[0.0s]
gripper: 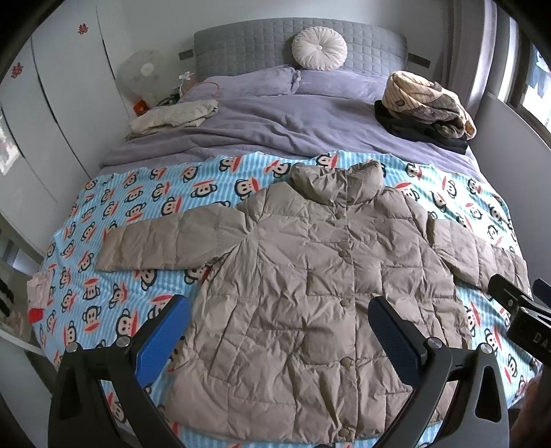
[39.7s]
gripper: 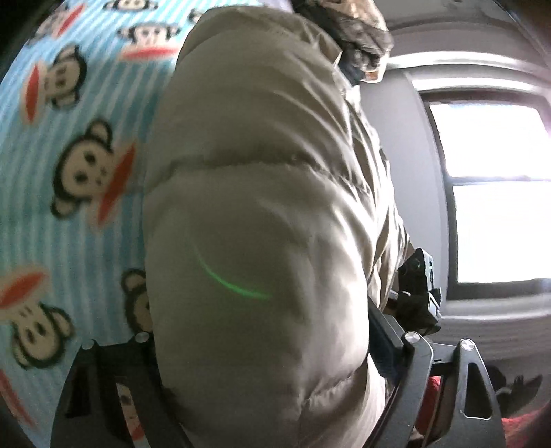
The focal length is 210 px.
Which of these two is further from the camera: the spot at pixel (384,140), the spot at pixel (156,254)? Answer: the spot at pixel (384,140)
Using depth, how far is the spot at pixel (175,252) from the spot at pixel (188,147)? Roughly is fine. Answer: 4 cm
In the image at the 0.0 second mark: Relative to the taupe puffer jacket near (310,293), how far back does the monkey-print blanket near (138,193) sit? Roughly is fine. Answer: 24 cm
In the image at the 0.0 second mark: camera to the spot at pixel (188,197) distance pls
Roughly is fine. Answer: 56 cm
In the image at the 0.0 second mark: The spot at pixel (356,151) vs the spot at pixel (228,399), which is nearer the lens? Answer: the spot at pixel (228,399)
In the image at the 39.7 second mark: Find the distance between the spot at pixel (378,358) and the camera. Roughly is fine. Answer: 8 cm
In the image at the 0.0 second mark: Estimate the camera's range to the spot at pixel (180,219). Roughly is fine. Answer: 50 cm
